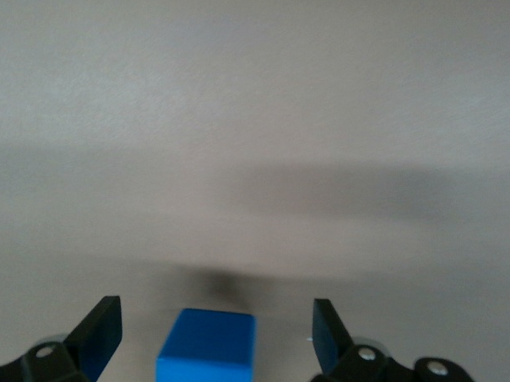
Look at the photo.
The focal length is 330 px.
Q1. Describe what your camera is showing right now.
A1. I see a plain, light grey surface with some soft shadows on it. A blue block is near the bottom edge of the view, between two black gripper fingers with metal screws or bolts.

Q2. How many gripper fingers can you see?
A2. Two fingers.

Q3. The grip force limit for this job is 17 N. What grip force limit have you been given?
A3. The grip force limit is 17 N.

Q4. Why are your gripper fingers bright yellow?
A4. The gripper fingers are actually black, not yellow.

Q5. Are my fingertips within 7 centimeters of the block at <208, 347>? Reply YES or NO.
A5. YES

